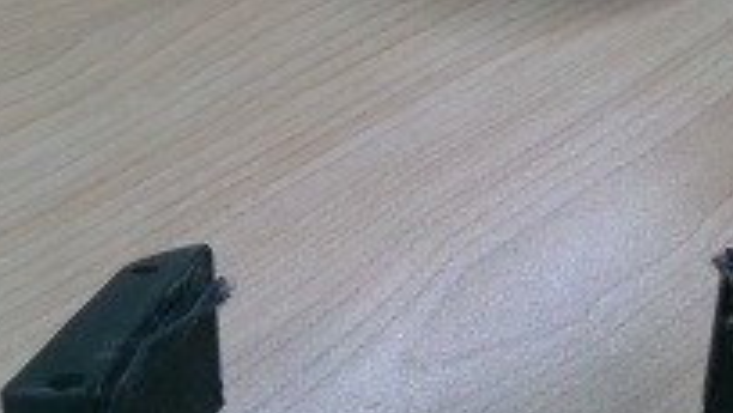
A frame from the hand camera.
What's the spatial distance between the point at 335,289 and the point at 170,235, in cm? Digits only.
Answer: 3.8
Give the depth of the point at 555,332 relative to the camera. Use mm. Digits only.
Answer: 142
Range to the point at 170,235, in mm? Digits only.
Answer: 163
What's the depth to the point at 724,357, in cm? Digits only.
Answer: 9.4
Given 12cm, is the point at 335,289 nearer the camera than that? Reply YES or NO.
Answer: NO.
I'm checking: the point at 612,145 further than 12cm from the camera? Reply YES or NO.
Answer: YES.
